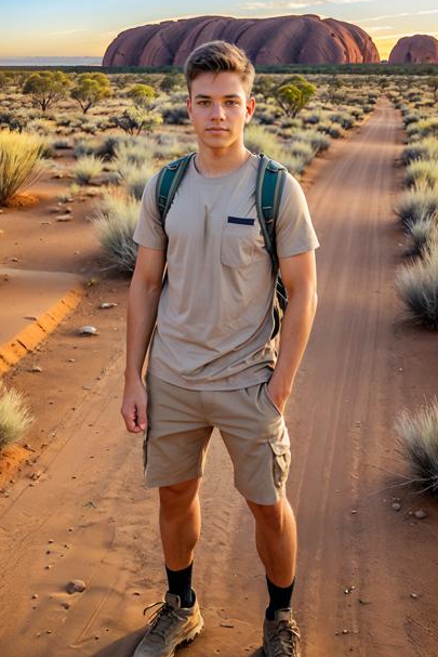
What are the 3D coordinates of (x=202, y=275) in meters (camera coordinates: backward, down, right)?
(-2.28, -0.19, -0.06)

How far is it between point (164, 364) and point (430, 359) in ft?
13.8

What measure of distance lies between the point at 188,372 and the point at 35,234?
8.42 m

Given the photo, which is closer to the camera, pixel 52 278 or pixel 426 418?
pixel 426 418

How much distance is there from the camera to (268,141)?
17.5 metres

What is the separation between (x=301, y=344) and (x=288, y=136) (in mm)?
22426

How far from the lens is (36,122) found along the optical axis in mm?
23980

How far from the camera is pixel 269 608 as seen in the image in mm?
2745

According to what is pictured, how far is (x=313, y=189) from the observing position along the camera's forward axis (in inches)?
559

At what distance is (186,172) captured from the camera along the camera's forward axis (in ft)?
7.66

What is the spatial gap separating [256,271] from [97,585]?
1.96 m

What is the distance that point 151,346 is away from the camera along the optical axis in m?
2.57

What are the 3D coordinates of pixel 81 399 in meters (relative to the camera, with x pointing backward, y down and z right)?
(-5.37, 0.58, -1.12)

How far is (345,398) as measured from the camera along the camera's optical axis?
5.38 m

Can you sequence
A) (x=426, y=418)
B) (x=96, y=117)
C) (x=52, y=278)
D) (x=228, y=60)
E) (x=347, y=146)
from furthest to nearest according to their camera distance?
(x=96, y=117)
(x=347, y=146)
(x=52, y=278)
(x=426, y=418)
(x=228, y=60)

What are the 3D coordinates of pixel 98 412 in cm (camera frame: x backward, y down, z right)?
(-516, 66, -94)

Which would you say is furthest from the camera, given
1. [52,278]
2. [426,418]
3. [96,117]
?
[96,117]

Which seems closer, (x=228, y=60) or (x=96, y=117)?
(x=228, y=60)

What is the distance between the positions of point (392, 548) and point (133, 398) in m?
1.91

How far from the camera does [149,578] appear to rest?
134 inches

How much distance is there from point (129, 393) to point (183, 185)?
32.5 inches

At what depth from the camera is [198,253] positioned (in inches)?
88.7

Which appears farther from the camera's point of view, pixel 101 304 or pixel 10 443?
pixel 101 304
